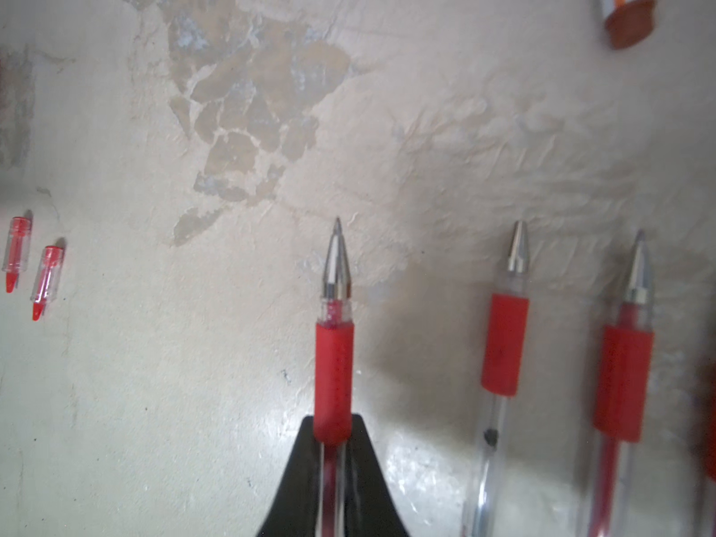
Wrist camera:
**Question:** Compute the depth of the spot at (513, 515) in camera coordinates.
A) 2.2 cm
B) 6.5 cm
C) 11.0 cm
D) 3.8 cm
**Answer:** C

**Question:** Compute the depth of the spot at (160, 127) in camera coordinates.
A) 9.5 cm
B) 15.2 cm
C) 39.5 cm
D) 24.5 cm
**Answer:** B

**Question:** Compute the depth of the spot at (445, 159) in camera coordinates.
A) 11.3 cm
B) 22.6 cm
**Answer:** A

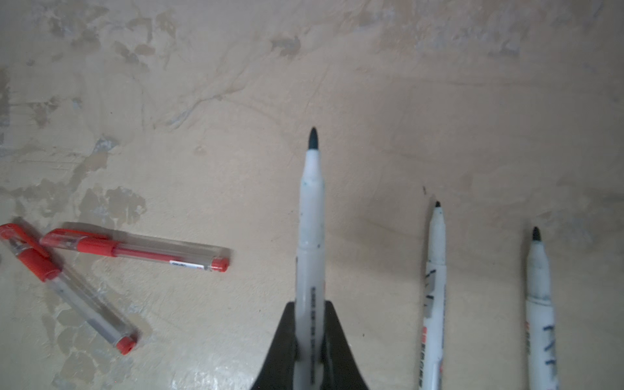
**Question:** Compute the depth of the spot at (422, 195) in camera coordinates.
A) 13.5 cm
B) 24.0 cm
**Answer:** A

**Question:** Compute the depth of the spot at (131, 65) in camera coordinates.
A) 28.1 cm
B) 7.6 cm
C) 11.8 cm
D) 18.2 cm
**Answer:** D

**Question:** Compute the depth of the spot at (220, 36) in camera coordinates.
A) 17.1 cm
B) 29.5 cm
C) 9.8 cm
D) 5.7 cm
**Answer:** A

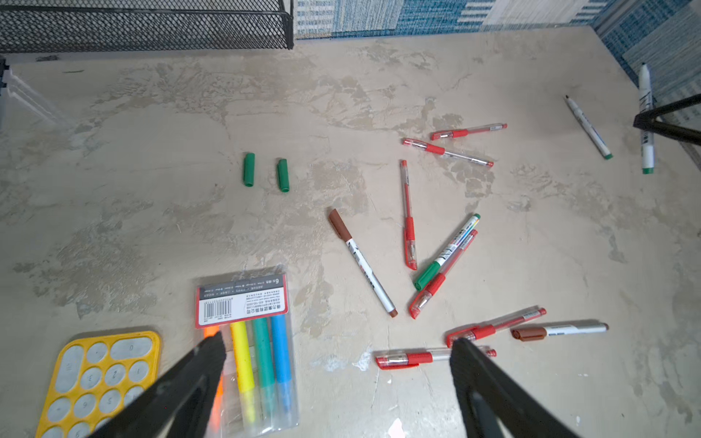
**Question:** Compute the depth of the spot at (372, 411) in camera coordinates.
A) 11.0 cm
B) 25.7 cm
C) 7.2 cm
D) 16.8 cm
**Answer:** B

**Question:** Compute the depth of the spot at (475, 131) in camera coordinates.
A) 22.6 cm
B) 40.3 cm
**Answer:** B

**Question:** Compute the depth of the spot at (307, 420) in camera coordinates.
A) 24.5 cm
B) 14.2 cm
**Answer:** A

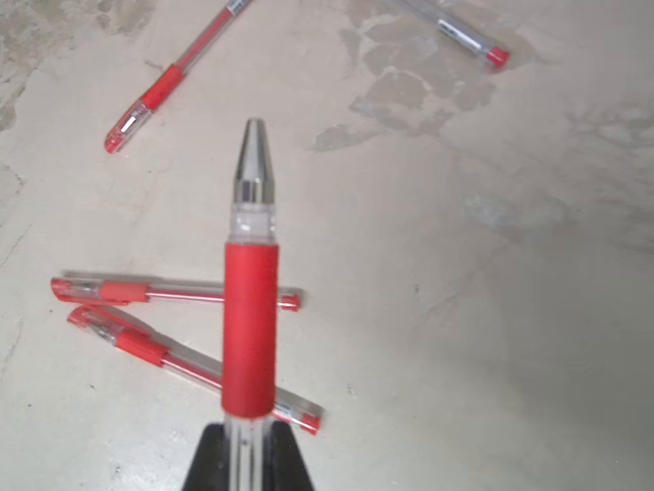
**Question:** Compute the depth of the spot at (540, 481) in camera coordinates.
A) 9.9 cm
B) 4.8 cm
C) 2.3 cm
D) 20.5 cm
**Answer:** D

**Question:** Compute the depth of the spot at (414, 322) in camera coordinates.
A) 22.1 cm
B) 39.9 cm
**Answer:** A

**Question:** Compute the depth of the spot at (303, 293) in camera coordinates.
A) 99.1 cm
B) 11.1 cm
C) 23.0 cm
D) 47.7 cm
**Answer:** C

